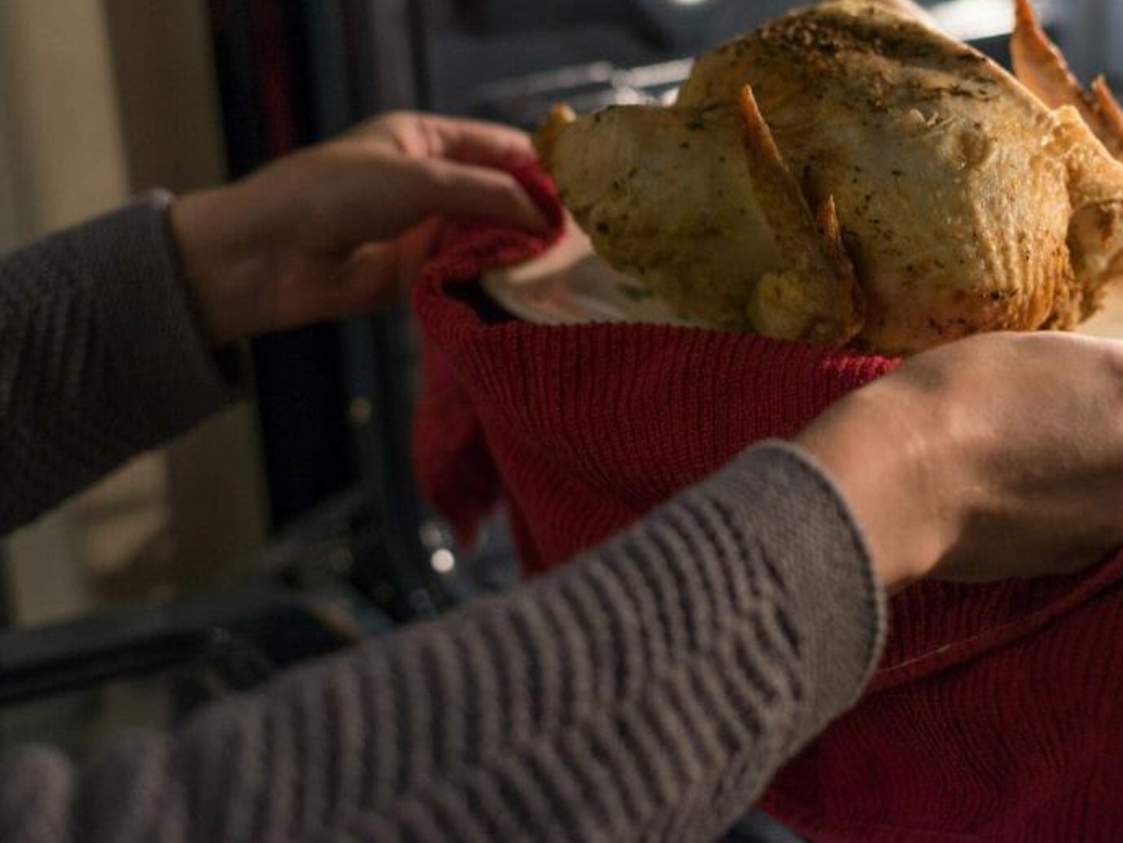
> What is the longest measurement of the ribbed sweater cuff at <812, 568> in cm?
7.6cm.
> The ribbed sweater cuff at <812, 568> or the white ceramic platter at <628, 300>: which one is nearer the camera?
The ribbed sweater cuff.
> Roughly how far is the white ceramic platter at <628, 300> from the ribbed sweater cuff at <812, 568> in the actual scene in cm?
28.2cm.
